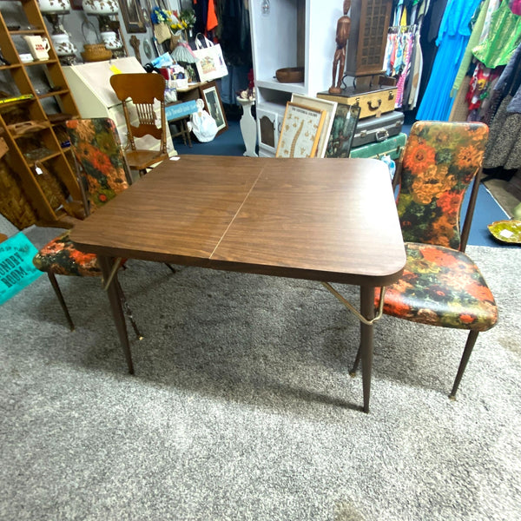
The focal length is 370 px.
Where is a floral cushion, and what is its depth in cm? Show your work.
Pixel: (438, 179)
Endpoints: (421, 241), (453, 123)
Span in the image = √((453 - 421)² + (241 - 123)²) = 122 px
Actual span ≈ 50.8 cm
Distance from the camera = focal length · actual span / span in the image = 370 · 50.8 / 122 = 154.1 cm
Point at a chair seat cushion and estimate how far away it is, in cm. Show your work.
Pixel: (441, 290)
Endpoints: (401, 277), (497, 308)
Span in the image = √((497 - 401)² + (308 - 277)²) = 101 px
Actual span ≈ 36.4 cm
Distance from the camera = focal length · actual span / span in the image = 370 · 36.4 / 101 = 133.3 cm
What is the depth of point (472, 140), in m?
1.46
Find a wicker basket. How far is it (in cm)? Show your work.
Pixel: (95, 52)
Endpoints: (82, 52), (111, 53)
Span in the image = √((111 - 82)² + (53 - 52)²) = 29 px
Actual span ≈ 22.4 cm
Distance from the camera = focal length · actual span / span in the image = 370 · 22.4 / 29 = 285.8 cm
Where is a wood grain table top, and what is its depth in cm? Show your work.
Pixel: (256, 218)
Endpoints: (79, 223), (397, 223)
Span in the image = 397 - 79 = 318 px
Actual span ≈ 111.6 cm
Distance from the camera = focal length · actual span / span in the image = 370 · 111.6 / 318 = 129.8 cm
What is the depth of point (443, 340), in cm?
168.0
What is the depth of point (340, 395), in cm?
151.8
